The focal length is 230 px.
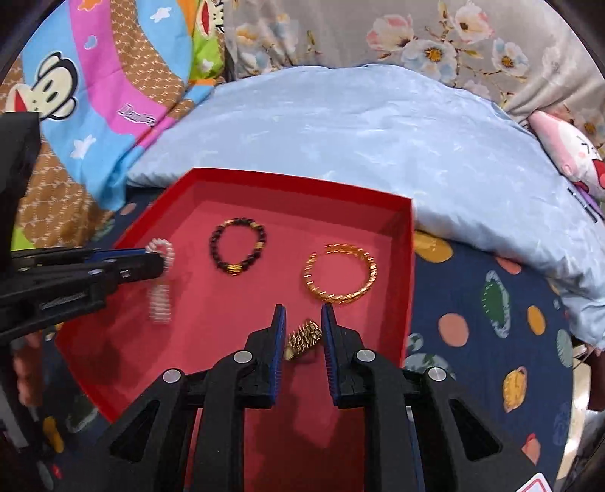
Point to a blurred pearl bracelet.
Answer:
(160,282)

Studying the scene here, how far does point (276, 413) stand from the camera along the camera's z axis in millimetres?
127

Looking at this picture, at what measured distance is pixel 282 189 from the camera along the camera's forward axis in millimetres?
222

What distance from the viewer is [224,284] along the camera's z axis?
19.3 cm

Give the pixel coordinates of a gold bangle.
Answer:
(339, 273)

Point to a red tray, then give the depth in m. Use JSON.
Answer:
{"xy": [406, 265], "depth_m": 0.150}

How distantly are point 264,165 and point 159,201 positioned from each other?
12.5cm

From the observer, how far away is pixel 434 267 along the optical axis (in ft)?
0.639

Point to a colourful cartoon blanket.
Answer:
(94,76)

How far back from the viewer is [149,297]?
0.604 feet

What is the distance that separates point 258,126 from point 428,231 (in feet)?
0.972

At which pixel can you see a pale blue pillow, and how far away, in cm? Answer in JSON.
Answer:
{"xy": [377, 144], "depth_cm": 28.3}

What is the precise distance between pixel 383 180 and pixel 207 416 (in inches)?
9.49

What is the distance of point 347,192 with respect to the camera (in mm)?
201

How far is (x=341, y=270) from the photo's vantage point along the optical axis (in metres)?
0.197

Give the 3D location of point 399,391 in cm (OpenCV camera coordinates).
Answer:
(2.9, 4.1, 5.7)

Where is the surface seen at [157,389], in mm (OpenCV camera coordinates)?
(-45, 42, 53)

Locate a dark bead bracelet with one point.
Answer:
[238, 246]

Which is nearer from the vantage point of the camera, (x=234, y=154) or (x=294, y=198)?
(x=294, y=198)

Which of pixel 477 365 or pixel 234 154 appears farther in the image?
pixel 234 154

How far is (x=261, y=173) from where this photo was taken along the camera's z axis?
8.53 inches

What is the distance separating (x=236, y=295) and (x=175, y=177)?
194 mm

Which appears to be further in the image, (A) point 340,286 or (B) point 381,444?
(A) point 340,286
